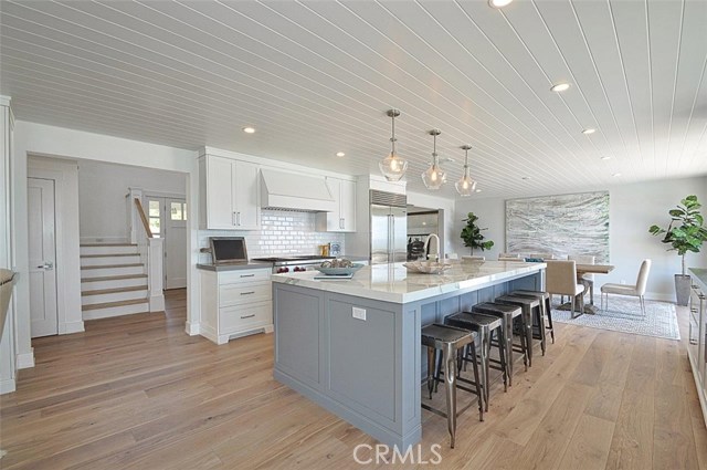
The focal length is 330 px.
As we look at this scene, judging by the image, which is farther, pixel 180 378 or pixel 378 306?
pixel 180 378

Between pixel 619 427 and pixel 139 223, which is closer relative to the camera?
pixel 619 427

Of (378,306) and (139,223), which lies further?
(139,223)

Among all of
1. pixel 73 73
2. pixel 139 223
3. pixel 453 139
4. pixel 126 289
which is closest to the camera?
pixel 73 73

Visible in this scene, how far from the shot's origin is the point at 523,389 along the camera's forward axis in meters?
2.66

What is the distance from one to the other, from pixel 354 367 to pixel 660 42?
263 centimetres

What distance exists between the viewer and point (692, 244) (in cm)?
571

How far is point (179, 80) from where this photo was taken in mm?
2305

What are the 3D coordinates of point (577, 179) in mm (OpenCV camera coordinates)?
(4255, -1051, 6223)

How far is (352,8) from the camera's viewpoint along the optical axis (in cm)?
158

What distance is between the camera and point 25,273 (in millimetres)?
3082

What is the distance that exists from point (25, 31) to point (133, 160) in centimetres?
207

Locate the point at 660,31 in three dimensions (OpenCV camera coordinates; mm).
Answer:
(1635, -1084, 1745)

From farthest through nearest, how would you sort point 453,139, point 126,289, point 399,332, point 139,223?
point 139,223 > point 126,289 > point 453,139 > point 399,332

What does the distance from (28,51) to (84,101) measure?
740mm

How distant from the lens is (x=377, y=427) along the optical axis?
202 centimetres

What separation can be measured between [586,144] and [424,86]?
2677 mm

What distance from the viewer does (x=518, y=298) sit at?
3373mm

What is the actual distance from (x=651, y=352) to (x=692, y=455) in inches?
81.1

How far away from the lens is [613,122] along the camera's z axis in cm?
312

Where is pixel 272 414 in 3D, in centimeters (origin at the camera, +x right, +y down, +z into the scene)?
(-57, 126, 230)

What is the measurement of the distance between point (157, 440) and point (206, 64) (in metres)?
2.37

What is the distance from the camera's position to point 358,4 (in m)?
1.56
